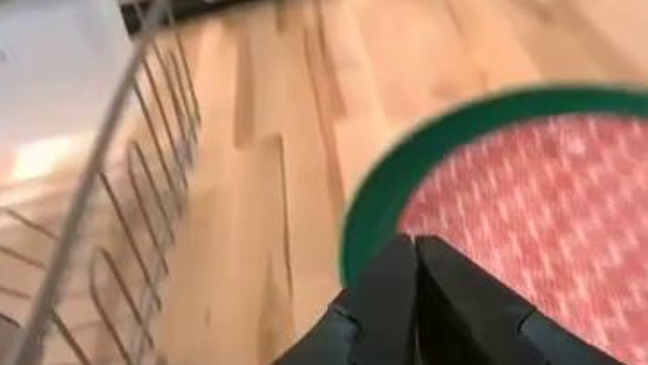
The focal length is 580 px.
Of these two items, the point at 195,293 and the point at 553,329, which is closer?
the point at 553,329

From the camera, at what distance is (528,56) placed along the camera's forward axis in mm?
493

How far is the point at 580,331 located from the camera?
0.278m

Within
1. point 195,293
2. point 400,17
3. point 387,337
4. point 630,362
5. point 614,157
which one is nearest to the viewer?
point 387,337

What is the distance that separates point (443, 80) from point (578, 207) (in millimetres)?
202

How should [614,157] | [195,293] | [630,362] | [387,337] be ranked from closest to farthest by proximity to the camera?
[387,337] < [630,362] < [614,157] < [195,293]

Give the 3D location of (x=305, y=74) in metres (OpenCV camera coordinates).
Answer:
(-0.017, -0.105, 0.565)

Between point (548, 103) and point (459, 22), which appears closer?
point (548, 103)

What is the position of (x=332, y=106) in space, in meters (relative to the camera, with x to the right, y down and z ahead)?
(0.008, -0.067, 0.514)

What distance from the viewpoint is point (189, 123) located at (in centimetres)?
53.0

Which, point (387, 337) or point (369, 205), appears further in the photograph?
point (369, 205)

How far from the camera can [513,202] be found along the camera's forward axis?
0.348m

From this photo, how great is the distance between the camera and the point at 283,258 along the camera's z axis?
0.400 metres

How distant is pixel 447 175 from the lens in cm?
36.7

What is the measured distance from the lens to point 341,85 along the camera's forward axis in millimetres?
533

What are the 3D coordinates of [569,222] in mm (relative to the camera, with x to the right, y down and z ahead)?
(141, 23, 327)

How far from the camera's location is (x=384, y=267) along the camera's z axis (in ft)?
0.289

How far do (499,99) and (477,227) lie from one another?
102 mm

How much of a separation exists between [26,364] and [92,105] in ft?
1.017

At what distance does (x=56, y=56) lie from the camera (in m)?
0.446

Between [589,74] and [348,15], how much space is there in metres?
0.273

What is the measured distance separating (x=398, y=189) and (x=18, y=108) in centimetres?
31.4

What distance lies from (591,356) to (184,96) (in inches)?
19.89
